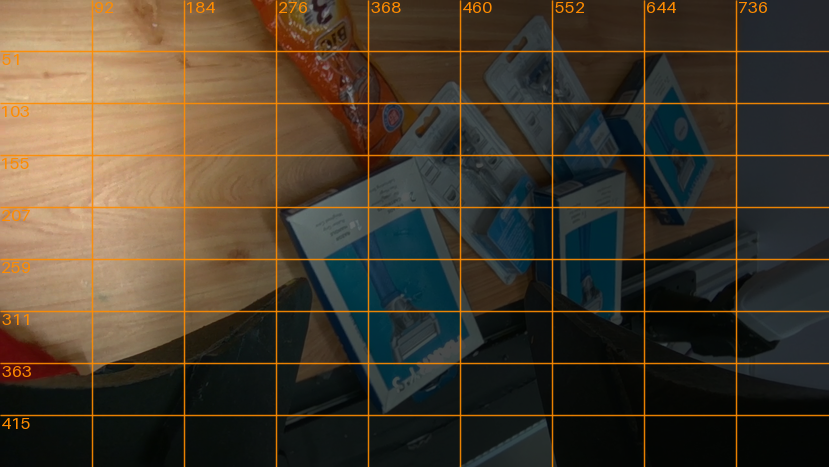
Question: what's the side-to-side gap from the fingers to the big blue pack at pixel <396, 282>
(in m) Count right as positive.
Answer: -0.020

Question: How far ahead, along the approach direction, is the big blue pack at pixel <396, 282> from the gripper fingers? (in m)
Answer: 0.116

